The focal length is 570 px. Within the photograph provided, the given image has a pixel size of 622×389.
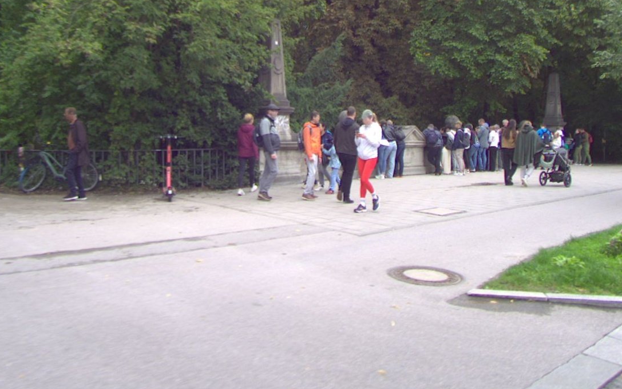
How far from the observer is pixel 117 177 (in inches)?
484

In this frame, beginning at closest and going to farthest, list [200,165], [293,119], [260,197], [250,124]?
[260,197] → [250,124] → [200,165] → [293,119]

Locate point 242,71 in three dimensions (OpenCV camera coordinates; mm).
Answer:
(-1605, -2750, 12945)

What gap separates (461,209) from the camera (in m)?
10.3

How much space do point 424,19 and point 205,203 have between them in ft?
59.7

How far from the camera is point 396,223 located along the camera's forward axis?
870cm

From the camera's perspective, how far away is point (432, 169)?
19.7m

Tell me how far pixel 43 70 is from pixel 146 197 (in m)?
3.93

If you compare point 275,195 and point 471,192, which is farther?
point 471,192

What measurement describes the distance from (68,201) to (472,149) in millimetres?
14869

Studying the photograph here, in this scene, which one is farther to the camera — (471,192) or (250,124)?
(471,192)

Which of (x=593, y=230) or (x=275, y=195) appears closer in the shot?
(x=593, y=230)

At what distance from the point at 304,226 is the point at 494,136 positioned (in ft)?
49.3

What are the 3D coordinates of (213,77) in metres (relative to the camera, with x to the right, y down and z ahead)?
(-2.18, -2.51, 12.37)

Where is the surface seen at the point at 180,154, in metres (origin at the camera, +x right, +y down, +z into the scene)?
(-2.99, -0.88, 12.75)

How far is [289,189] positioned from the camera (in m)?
12.7

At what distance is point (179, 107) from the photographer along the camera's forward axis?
478 inches

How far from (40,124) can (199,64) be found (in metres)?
3.88

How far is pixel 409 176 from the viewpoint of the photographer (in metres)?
17.2

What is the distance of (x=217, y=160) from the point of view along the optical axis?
43.4ft

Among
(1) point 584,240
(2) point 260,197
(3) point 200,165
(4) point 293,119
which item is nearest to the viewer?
(1) point 584,240

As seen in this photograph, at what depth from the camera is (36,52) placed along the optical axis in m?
9.48

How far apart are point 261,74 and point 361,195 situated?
4.33m
